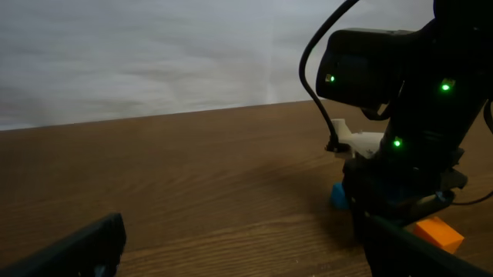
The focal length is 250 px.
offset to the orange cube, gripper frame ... right: 18.1 cm, down: 10.9 cm, forward: 10.7 cm
